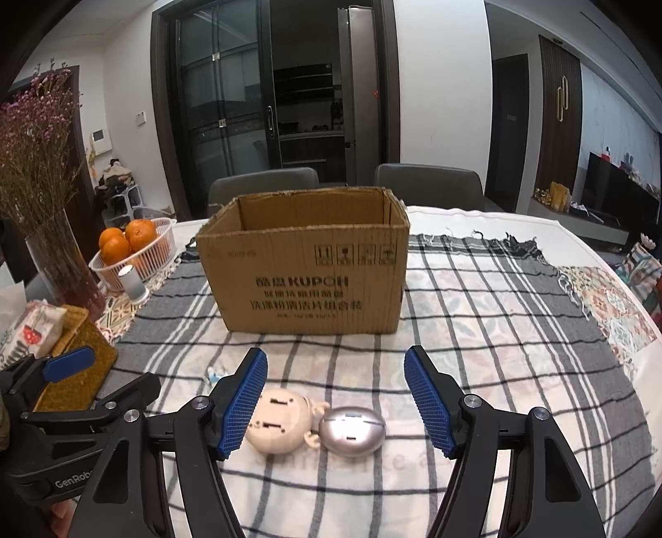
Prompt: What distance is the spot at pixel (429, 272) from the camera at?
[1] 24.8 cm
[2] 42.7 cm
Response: 2

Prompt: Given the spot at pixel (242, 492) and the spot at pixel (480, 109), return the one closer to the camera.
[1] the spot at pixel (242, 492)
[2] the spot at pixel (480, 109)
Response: 1

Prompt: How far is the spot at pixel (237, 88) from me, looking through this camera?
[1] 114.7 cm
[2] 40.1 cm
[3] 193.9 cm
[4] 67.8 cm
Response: 1

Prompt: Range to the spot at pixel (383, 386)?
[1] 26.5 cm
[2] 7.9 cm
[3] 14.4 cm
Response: 1

